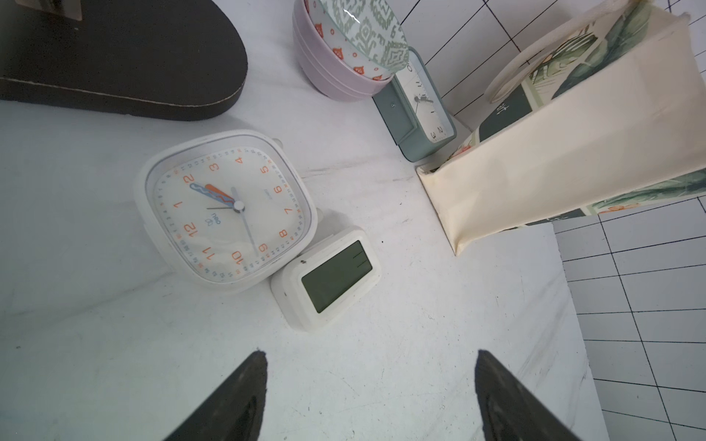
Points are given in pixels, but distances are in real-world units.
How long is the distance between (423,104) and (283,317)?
31.6cm

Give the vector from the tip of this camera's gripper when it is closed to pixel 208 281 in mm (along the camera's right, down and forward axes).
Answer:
(-87, -19, 41)

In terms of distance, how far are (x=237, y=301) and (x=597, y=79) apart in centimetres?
35.8

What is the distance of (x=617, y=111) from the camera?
0.229 metres

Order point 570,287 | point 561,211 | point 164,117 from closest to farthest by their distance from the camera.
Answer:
point 164,117 < point 561,211 < point 570,287

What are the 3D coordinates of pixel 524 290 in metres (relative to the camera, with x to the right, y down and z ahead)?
(0.302, 0.123, 0.471)

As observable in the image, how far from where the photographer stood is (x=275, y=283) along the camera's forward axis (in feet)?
0.608

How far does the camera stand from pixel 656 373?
52.5 cm

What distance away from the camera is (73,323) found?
0.128 meters

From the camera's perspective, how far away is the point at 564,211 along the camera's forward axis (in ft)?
0.889

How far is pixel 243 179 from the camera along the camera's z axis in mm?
168

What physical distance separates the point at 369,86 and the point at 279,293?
20.2cm

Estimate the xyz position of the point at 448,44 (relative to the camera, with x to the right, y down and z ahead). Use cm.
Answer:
(13.5, -27.1, 40.5)

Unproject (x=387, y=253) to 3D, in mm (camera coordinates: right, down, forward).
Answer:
(25, 35, 281)

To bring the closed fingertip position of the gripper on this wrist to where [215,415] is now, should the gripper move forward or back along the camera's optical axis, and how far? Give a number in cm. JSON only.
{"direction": "back", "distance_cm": 3.0}

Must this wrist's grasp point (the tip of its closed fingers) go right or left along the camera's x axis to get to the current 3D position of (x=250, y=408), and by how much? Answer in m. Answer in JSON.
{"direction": "left", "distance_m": 0.038}

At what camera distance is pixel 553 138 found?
262 mm

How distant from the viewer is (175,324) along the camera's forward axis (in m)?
0.153

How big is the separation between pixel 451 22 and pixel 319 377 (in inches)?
18.54

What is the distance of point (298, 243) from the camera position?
174 mm

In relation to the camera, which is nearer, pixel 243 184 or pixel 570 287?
pixel 243 184

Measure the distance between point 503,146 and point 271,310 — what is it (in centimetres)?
29.4

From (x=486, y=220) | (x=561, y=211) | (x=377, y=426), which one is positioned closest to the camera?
(x=377, y=426)

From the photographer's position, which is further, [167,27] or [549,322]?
[549,322]

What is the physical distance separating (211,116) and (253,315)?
0.492ft

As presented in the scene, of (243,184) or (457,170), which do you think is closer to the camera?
(243,184)

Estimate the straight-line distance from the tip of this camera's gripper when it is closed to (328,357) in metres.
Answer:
0.128
